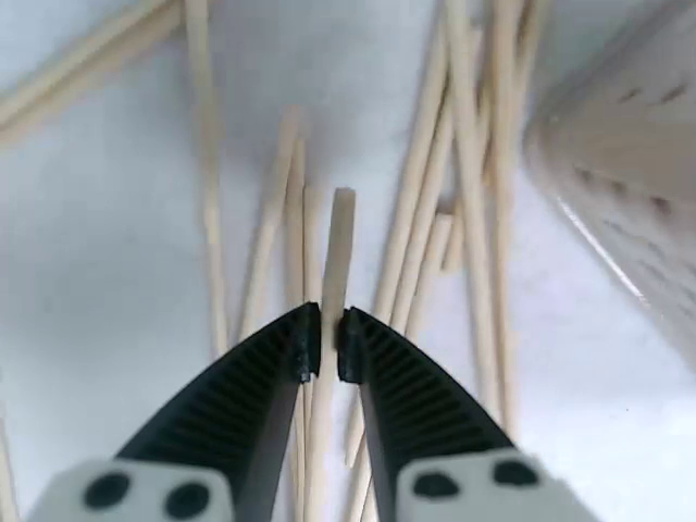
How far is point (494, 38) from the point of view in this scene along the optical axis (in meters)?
0.15

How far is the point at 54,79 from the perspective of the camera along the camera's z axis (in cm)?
15.1

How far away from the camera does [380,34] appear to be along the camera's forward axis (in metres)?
0.15

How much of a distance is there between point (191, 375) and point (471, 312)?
0.341 ft

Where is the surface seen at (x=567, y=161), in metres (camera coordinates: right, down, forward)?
(0.068, -0.028, 0.149)

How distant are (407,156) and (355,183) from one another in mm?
19

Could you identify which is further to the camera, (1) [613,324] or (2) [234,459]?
(1) [613,324]

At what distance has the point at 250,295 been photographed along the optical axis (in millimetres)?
172

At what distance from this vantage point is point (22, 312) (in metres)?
0.17

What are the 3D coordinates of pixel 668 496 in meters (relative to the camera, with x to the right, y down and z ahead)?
(0.130, 0.096, 0.195)

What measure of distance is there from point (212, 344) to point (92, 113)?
3.37 inches

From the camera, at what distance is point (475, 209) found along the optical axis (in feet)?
0.53

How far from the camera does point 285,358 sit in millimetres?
112

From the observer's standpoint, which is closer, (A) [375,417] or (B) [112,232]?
(A) [375,417]

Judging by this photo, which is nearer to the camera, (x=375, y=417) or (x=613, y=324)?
(x=375, y=417)

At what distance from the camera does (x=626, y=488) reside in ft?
0.64

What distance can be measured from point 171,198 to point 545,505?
13.6cm

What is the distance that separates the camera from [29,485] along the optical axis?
197 mm

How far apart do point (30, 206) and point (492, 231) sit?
0.499 feet

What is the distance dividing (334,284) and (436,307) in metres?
0.05

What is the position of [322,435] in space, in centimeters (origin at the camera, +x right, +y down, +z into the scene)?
(-0.7, 6.9, 18.8)
